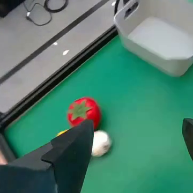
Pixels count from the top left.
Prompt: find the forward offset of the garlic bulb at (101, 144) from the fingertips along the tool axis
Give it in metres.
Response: 0.179 m.

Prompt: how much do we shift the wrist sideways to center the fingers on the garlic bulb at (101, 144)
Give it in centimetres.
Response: About 4.8 cm left, I think.

